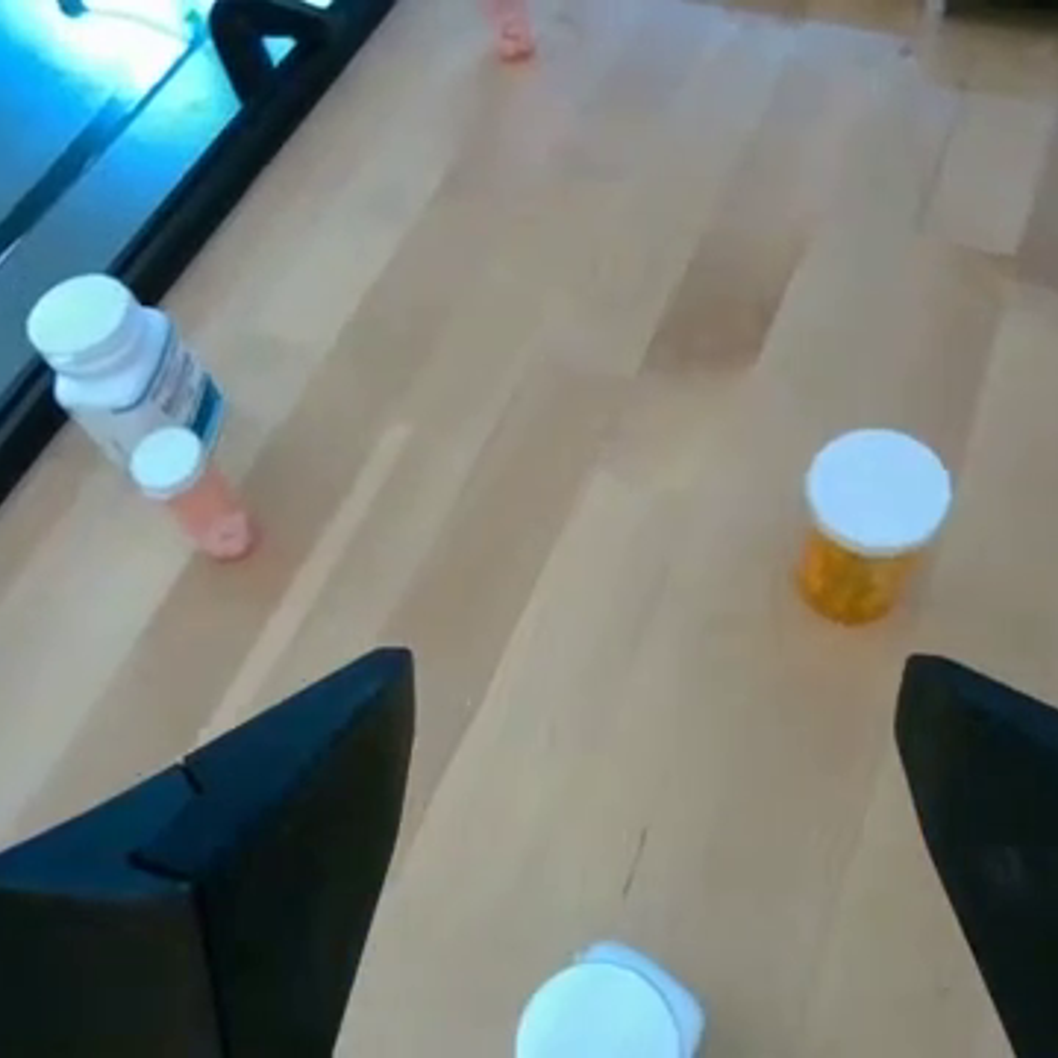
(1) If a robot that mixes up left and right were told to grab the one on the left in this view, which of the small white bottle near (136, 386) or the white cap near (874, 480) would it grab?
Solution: The white cap.
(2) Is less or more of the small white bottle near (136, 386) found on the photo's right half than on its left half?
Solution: Less.
